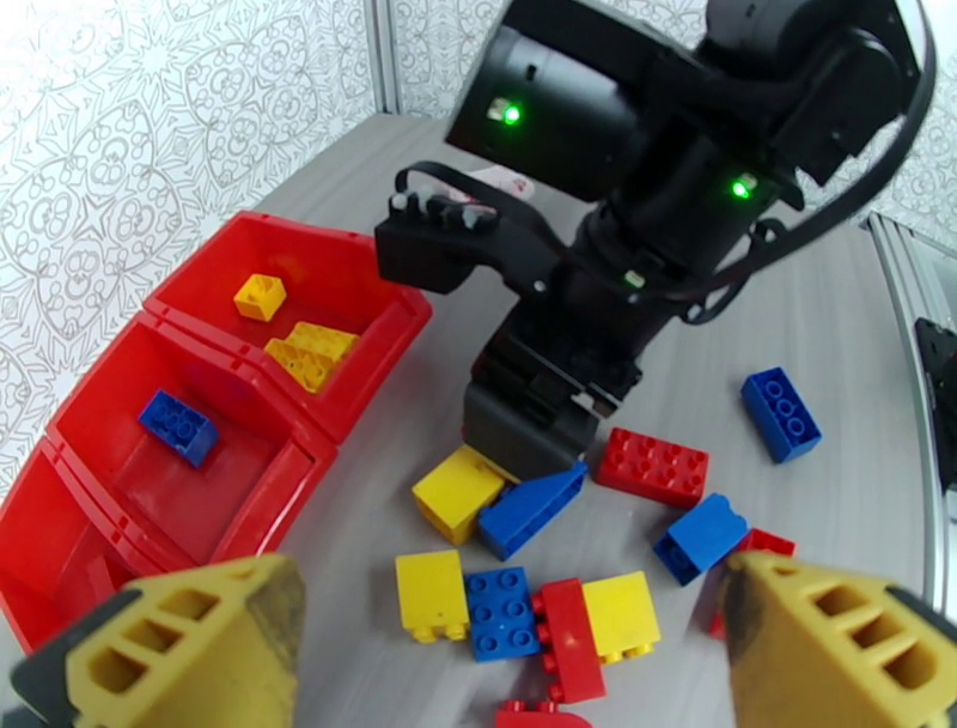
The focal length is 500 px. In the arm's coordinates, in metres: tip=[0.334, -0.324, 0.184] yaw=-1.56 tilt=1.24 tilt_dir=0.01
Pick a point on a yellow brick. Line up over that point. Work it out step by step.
Yellow brick: at (459, 492)
Going straight down, the gripper lands at: (510, 673)
Gap right in the picture ≈ -0.025 m
Gap up in the picture ≈ 0.094 m
Picture right, in the arm's axes = (cos(yaw), sin(yaw)) = (cos(-1.56), sin(-1.56)) = (0.011, -1.000)
Picture up, in the arm's axes = (-sin(yaw), cos(yaw)) = (1.000, 0.011)
Move = gap right × picture right + gap up × picture up = -0.025 × (0.011, -1.000) + 0.094 × (1.000, 0.011) = (0.094, 0.026) m
Target = tip + move = (0.334, -0.324) + (0.094, 0.026) = (0.428, -0.298) m
Length of the move = √(0.094² + 0.026²) = 0.098 m
Lined up before moving (within 0.02 m)? 0.098 ≥ 0.02, so no
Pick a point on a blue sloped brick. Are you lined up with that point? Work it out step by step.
Blue sloped brick: at (531, 504)
Going straight down, the gripper lands at: (510, 673)
Gap right in the picture ≈ 0.012 m
Gap up in the picture ≈ 0.086 m
Picture right, in the arm's axes = (cos(yaw), sin(yaw)) = (cos(-1.56), sin(-1.56)) = (0.011, -1.000)
Picture up, in the arm's axes = (-sin(yaw), cos(yaw)) = (1.000, 0.011)
Move = gap right × picture right + gap up × picture up = 0.012 × (0.011, -1.000) + 0.086 × (1.000, 0.011) = (0.086, -0.011) m
Target = tip + move = (0.334, -0.324) + (0.086, -0.011) = (0.420, -0.335) m
Length of the move = √(0.086² + (-0.011)²) = 0.087 m
Lined up (within 0.02 m)? 0.087 ≥ 0.02, so no
